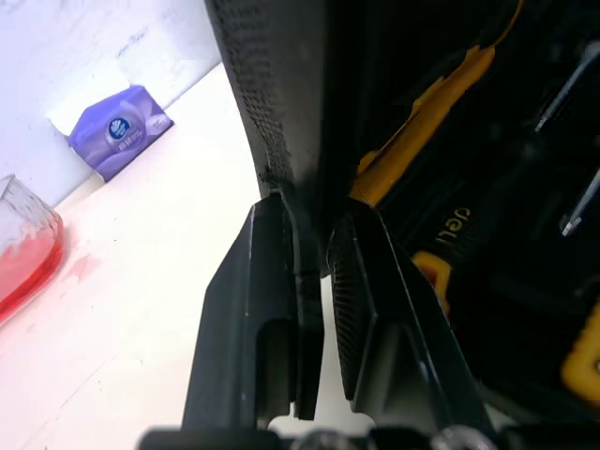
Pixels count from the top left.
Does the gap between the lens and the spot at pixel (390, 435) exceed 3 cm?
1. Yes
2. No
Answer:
1
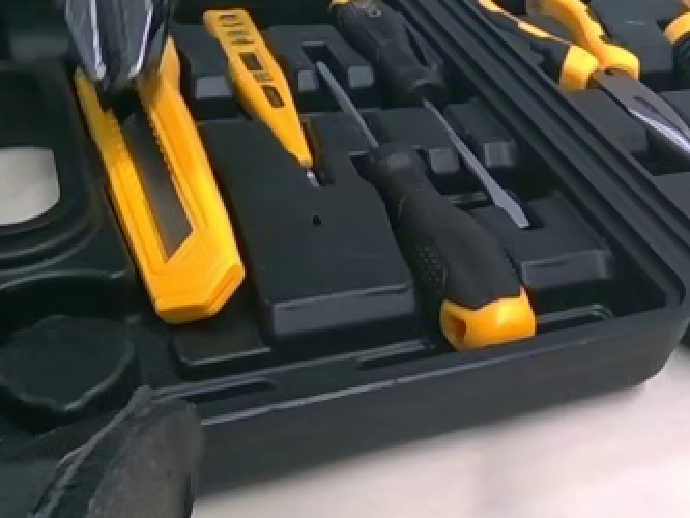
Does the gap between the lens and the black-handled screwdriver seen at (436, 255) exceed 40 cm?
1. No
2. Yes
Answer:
1
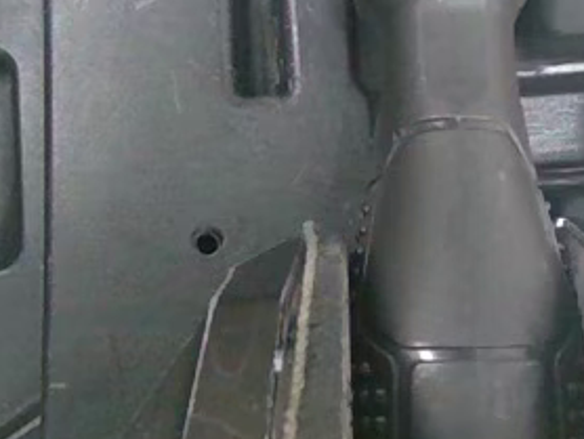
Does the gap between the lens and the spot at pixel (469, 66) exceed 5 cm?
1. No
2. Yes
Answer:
2
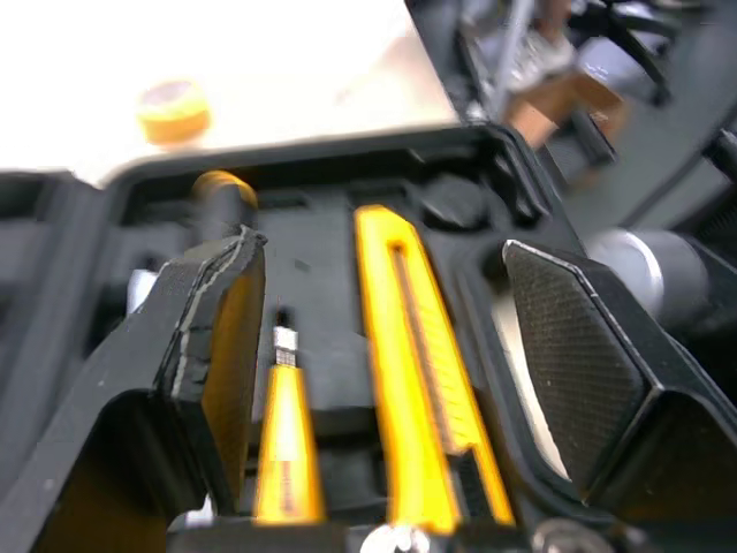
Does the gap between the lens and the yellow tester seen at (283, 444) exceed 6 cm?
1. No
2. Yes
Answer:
2
